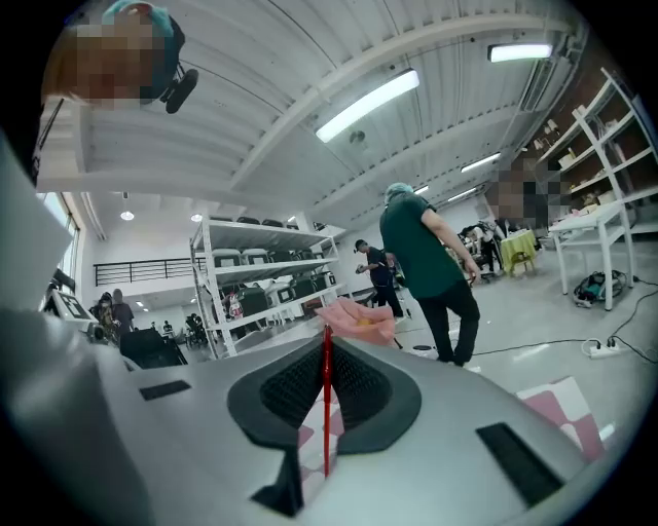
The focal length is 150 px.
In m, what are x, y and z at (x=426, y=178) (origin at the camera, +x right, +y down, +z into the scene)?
(2.713, -2.339, 3.600)

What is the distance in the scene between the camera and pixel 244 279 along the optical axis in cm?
163.5

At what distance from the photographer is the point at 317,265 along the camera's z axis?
8.043 feet

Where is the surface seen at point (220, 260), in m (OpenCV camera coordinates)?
(-0.998, -0.015, 1.265)

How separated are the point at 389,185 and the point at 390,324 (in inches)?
136.98

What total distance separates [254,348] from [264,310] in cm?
59.6

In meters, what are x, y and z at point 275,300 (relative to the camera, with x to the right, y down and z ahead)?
(-0.572, 0.410, 1.578)

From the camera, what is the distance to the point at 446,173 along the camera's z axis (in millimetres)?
3437

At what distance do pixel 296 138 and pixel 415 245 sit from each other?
193.5 cm

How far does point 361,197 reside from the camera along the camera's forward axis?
153.34 inches

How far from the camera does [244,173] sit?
171.3 cm

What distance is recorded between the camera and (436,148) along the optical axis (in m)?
2.38

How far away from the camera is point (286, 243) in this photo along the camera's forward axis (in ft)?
7.41

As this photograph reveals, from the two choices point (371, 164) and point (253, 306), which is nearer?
point (253, 306)

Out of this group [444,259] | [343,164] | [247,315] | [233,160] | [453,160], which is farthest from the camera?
[453,160]

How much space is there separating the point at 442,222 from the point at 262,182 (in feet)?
8.38

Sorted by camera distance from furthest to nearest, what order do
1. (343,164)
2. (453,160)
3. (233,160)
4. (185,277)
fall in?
(185,277), (453,160), (343,164), (233,160)

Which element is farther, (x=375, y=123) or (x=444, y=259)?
(x=375, y=123)

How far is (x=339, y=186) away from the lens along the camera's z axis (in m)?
3.16

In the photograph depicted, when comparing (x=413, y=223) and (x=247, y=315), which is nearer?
(x=413, y=223)

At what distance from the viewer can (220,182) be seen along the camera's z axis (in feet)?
5.99

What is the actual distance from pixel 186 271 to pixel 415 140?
28.893ft

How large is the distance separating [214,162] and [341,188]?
2439 millimetres
